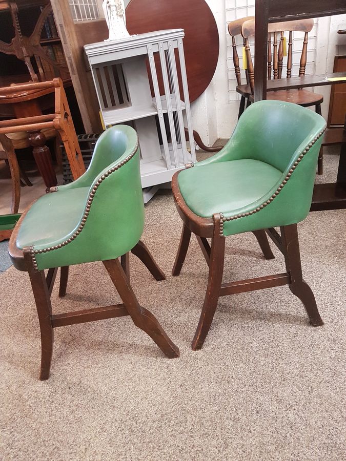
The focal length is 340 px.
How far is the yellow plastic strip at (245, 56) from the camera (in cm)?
214.3
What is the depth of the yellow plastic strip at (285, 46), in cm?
255.3
